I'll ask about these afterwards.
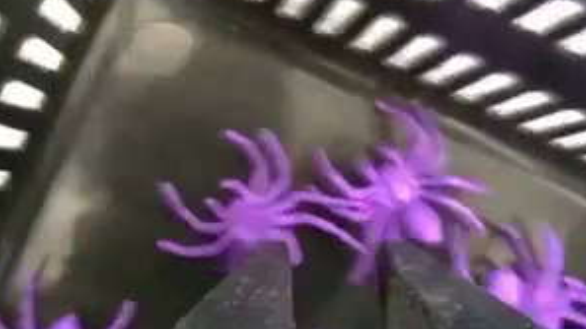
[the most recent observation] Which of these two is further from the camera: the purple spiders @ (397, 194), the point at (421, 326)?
the purple spiders @ (397, 194)
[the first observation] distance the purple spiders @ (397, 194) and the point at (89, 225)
0.059 metres
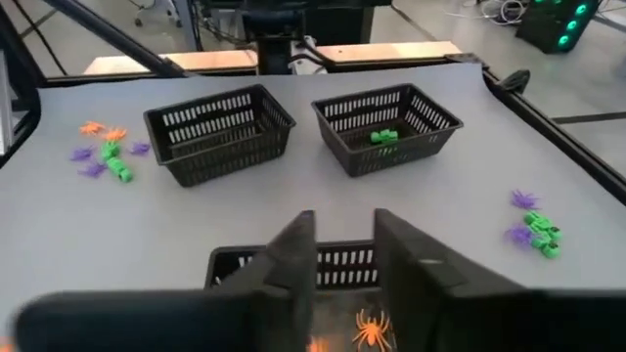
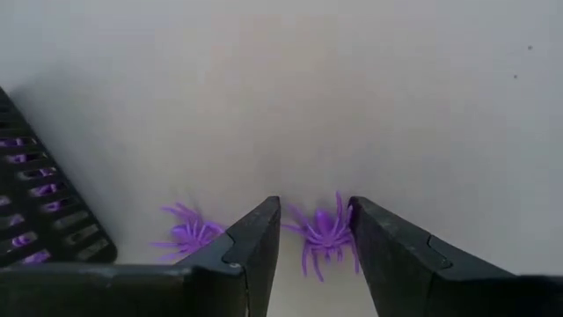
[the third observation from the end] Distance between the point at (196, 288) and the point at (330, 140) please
0.040 metres
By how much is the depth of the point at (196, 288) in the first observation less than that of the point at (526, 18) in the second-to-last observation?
2.700 metres
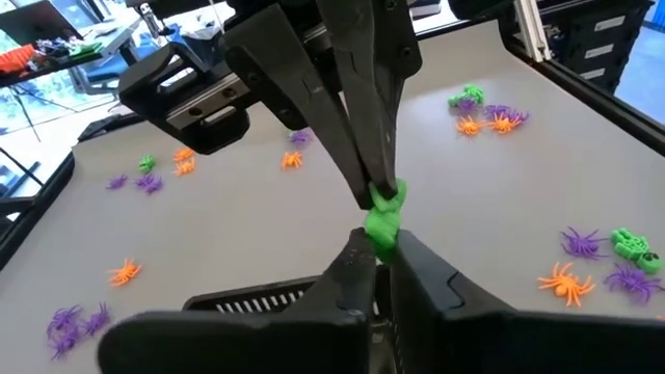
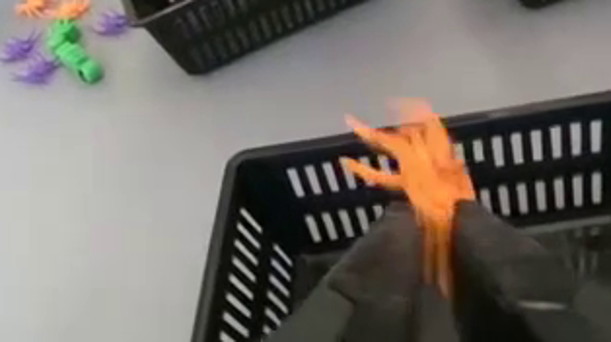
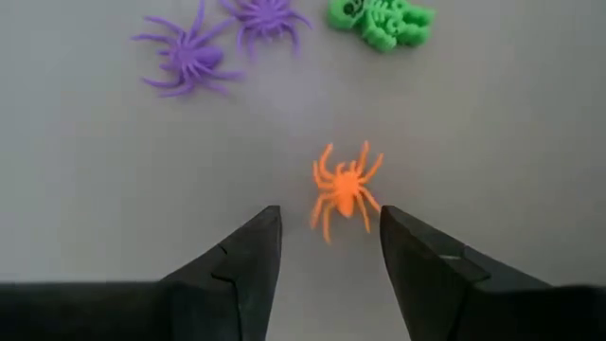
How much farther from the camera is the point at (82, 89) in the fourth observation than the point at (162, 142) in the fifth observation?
2.323 metres
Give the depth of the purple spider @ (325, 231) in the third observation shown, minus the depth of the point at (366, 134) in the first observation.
-0.022 metres
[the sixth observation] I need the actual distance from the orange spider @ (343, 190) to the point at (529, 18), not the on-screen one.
0.102 metres
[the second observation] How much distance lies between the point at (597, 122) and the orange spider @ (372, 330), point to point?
2.470 metres
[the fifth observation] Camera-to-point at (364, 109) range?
0.309 metres
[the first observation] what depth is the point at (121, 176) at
0.118 metres
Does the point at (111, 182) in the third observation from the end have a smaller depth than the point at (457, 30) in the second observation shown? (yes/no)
yes
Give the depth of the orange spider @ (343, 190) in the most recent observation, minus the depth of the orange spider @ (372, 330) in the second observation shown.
-0.132 metres
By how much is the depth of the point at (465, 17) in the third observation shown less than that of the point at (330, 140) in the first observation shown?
0.042 metres
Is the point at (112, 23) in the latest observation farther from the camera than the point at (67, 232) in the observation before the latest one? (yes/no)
no
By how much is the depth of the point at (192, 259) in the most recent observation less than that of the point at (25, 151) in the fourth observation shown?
2.581 metres
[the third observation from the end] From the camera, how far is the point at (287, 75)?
0.128 metres
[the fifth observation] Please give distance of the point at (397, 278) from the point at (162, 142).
0.278 metres
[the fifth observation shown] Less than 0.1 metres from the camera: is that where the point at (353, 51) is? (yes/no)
no
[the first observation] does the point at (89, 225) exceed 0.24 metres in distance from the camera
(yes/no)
no
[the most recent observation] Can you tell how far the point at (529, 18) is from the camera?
0.121 metres
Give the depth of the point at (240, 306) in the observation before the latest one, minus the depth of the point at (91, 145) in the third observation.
0.096 metres
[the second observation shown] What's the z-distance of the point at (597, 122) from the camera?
1.953 metres
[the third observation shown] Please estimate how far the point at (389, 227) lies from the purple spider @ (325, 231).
0.038 metres
